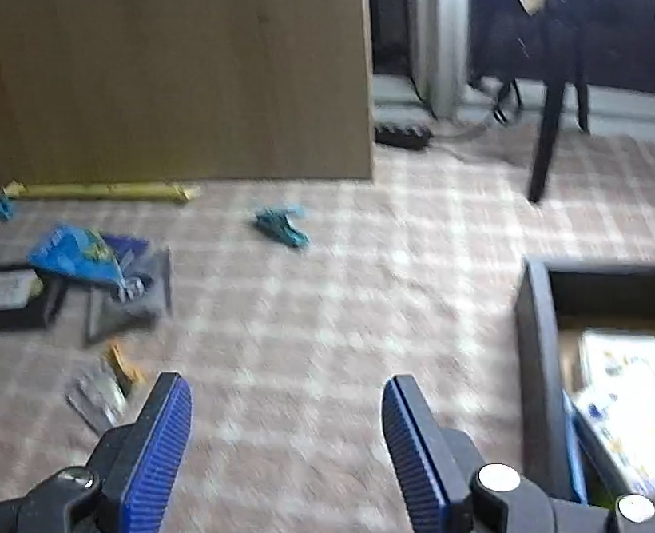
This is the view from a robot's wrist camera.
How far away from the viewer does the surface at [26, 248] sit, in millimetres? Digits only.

427

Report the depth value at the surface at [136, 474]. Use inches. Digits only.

3.0

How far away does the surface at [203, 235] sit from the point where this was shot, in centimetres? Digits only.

41.5

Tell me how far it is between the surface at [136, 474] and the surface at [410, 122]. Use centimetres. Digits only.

48.0

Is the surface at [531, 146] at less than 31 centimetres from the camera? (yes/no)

No

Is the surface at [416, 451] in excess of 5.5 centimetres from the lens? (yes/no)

Yes

